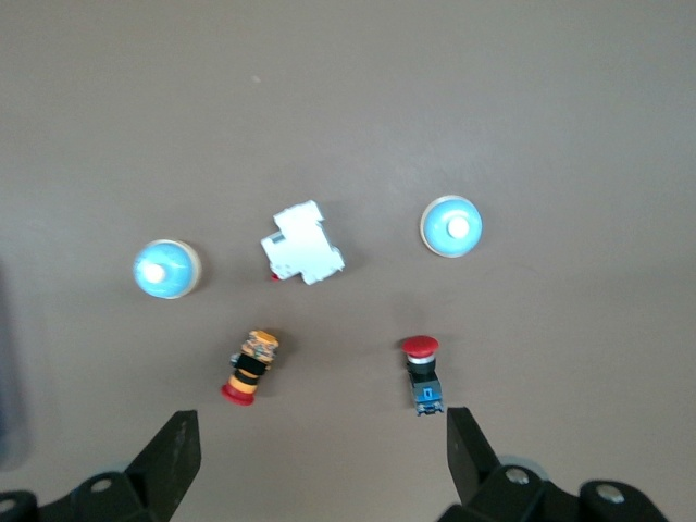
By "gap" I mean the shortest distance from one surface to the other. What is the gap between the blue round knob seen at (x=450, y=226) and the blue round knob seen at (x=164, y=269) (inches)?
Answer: 9
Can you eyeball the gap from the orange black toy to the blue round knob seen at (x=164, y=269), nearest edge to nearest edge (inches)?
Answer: 3
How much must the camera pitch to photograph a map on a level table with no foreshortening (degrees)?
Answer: 7
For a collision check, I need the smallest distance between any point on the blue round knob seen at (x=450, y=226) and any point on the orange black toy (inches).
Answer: 7
